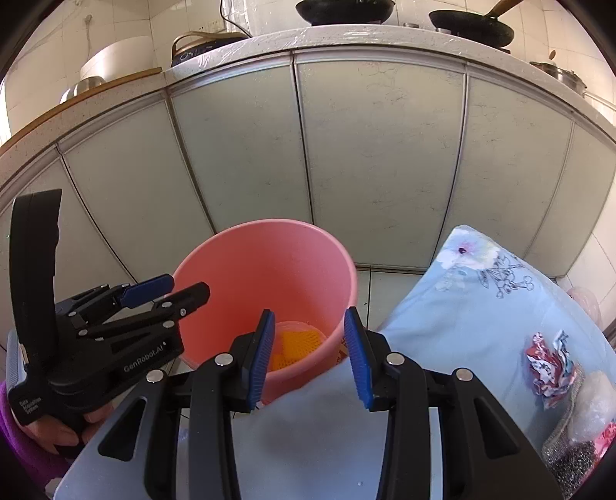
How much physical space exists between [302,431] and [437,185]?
2.012ft

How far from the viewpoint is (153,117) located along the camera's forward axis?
455 mm

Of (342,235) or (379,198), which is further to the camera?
(342,235)

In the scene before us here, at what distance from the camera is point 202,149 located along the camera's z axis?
601 millimetres

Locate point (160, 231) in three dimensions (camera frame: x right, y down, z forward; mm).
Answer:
(-418, -62, 572)

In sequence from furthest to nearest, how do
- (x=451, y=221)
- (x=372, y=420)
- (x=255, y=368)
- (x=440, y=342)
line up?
1. (x=451, y=221)
2. (x=440, y=342)
3. (x=372, y=420)
4. (x=255, y=368)

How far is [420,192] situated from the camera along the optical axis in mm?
568

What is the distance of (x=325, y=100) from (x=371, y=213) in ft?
1.101

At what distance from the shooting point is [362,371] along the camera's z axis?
0.076 meters

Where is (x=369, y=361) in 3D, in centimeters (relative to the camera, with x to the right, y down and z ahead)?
(2.1, 3.8, 7.6)

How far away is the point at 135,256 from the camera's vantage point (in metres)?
0.486

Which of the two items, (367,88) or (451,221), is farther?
(451,221)

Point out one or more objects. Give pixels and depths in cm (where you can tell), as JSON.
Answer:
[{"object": "wiry steel scrubber", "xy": [569, 457]}, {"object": "flowered cloth", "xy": [481, 300], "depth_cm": 20.3}]

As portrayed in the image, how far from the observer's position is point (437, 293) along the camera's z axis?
214 millimetres

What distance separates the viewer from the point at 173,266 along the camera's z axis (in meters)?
0.634

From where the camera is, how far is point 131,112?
378 millimetres

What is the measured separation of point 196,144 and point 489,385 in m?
0.800

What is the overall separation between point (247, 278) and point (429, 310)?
268 mm
